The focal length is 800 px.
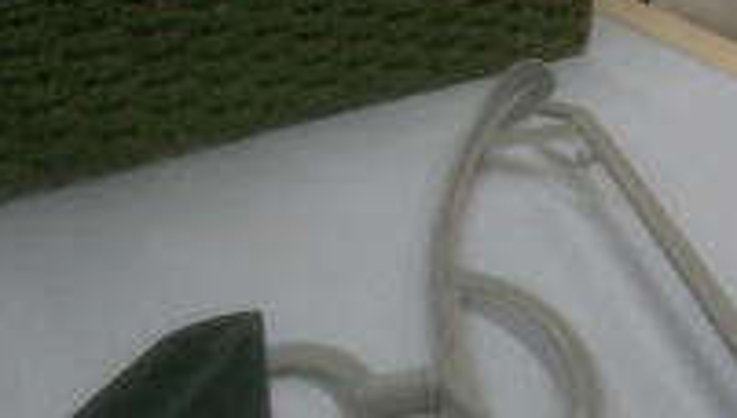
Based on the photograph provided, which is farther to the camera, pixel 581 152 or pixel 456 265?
pixel 581 152

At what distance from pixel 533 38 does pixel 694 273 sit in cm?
23.3

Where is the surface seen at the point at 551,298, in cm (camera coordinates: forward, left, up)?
(30.1, -7.1, -3.4)

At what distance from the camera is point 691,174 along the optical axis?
375 mm

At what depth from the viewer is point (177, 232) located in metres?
0.351

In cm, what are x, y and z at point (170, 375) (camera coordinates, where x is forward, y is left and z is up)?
(8.3, 2.0, -1.7)

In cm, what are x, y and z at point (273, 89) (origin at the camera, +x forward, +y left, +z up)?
(41.4, 4.5, 5.7)

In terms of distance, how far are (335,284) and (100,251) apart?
97 mm

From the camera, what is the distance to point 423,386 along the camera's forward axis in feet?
0.827

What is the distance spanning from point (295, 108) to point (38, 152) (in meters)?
0.119

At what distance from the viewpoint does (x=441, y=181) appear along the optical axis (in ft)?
1.239

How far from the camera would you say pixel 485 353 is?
0.910 feet

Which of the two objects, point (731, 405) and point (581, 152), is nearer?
point (731, 405)

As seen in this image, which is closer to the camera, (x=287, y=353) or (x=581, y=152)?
(x=287, y=353)

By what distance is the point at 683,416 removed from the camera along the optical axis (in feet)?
0.803

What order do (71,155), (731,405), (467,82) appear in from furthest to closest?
1. (467,82)
2. (71,155)
3. (731,405)

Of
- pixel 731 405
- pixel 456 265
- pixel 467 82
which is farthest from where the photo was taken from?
pixel 467 82

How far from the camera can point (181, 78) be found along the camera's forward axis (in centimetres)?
39.0

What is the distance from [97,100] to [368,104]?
0.445 ft

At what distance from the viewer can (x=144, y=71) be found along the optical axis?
1.249 ft

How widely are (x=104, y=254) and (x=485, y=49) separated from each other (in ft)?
0.789

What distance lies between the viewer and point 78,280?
1.069 ft

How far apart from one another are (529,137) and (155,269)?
0.186 m
